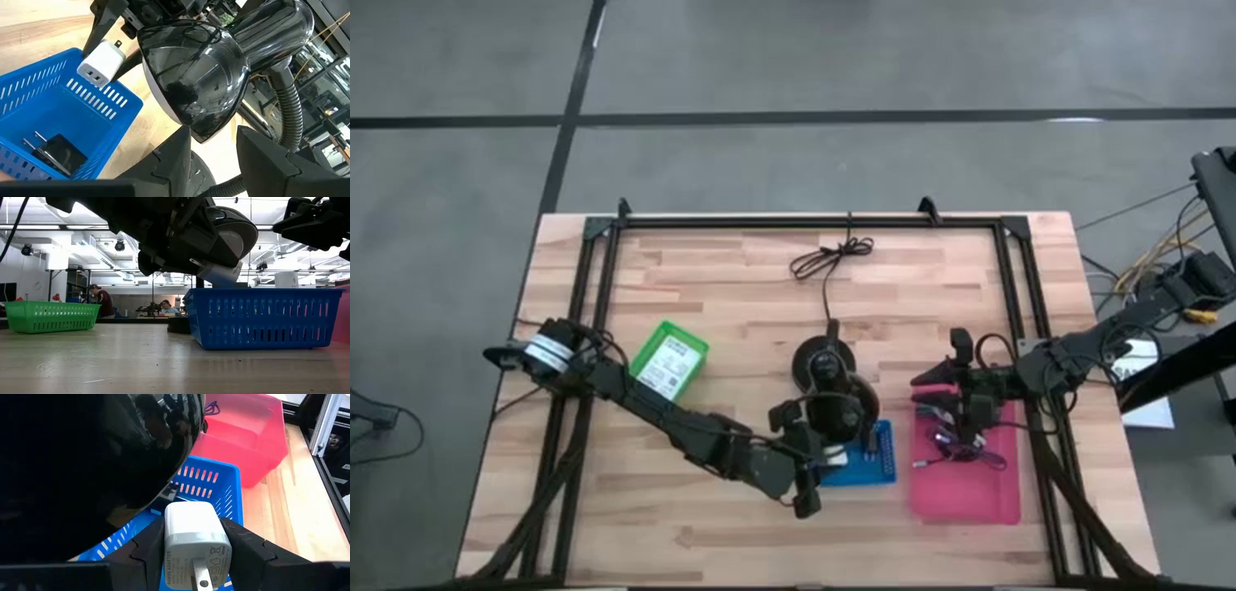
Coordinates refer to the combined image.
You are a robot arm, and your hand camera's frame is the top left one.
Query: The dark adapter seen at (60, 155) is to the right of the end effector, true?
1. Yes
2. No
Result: 2
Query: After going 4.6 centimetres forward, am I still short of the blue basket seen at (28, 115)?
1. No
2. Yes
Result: 2
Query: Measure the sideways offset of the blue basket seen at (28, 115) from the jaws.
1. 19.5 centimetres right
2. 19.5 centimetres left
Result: 2
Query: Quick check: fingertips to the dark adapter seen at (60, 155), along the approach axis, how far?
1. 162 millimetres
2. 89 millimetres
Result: 2
